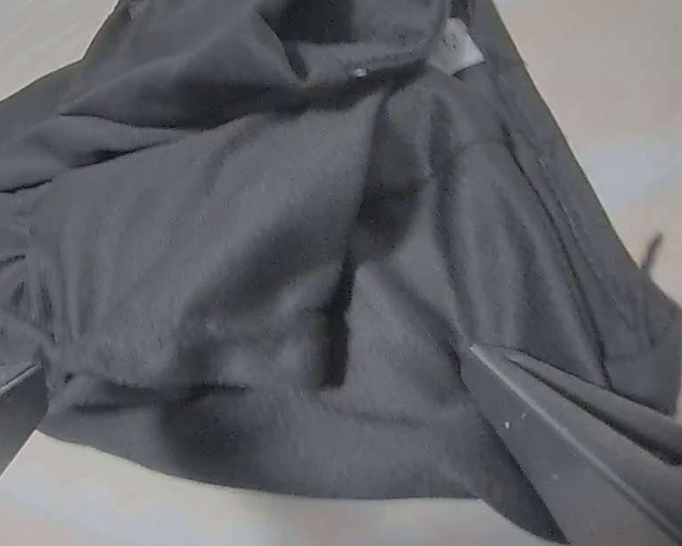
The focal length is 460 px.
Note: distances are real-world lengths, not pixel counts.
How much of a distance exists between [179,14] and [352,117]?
0.12m

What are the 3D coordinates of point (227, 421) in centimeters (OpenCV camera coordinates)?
(-2.6, 3.6, 10.9)

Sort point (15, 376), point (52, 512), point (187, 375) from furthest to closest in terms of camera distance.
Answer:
point (52, 512)
point (187, 375)
point (15, 376)

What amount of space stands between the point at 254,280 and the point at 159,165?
0.06 metres

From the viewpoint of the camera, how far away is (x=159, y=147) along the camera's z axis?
141 mm

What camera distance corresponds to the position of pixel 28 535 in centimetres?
12.9

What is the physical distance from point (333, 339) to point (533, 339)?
4.3 centimetres

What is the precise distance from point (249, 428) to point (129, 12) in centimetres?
20.6

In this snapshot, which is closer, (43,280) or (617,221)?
(617,221)

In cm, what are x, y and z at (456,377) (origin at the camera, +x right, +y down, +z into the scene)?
(2.3, 2.1, 9.6)

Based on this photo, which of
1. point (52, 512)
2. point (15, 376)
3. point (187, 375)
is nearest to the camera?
point (15, 376)

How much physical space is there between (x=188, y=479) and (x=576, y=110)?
0.434 feet

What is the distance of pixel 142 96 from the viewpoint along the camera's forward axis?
0.479 ft

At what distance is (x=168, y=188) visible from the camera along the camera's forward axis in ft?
0.42

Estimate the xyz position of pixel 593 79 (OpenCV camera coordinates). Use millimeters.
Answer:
(68, -45, 107)

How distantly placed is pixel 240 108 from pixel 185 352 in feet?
0.26

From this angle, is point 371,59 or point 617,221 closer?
point 617,221

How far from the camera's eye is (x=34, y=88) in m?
0.23

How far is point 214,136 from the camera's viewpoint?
5.19 inches

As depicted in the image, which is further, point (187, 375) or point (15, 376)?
point (187, 375)

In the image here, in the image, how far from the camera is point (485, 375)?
8.8 centimetres

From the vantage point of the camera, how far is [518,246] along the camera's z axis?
97mm

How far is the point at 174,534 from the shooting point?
0.11m
